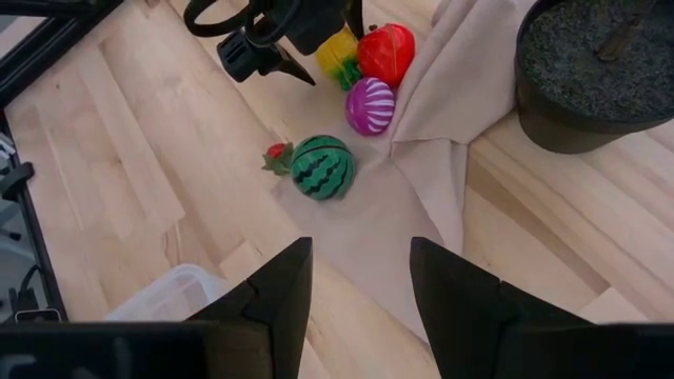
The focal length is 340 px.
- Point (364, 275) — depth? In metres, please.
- Approximately 0.32 metres.
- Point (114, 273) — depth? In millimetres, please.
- Looks like 411 millimetres.
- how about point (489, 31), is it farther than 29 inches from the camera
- no
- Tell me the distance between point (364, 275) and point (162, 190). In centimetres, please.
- Around 28 centimetres, point to point.
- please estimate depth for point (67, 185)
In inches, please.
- The camera is 19 inches from point (67, 185).
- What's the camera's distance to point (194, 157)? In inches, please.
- 17 inches.
